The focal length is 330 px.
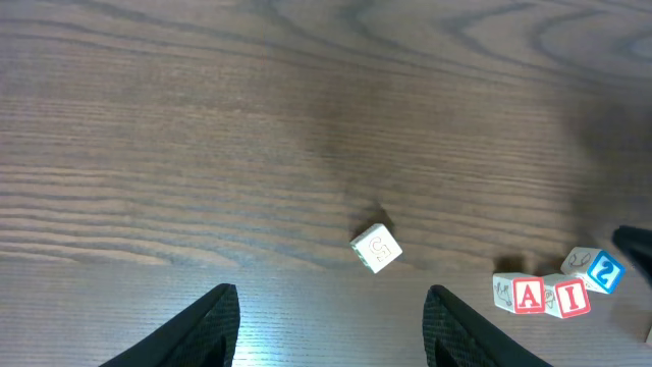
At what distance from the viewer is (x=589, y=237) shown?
33.4 centimetres

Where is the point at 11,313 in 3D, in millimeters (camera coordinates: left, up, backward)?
(261, -107, -270)

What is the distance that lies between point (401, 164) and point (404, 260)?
9.1 cm

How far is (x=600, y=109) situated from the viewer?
1.161 ft

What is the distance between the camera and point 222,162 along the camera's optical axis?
304 millimetres

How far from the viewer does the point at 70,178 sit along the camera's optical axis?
0.945 ft

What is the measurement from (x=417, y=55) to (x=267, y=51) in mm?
151

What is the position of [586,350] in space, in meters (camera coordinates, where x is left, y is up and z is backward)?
(-0.252, -0.162, -0.320)

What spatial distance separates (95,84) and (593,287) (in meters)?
0.498

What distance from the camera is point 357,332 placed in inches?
11.75

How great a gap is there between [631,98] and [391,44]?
0.273 m

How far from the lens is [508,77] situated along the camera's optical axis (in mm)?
346

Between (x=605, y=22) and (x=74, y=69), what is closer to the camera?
(x=74, y=69)

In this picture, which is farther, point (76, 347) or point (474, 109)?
point (474, 109)

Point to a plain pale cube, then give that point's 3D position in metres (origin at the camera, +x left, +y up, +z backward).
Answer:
[376, 248], at (-0.040, -0.054, -0.279)

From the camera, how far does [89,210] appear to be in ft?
0.940

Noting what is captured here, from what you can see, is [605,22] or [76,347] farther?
[605,22]

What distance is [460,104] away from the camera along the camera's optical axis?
1.104ft
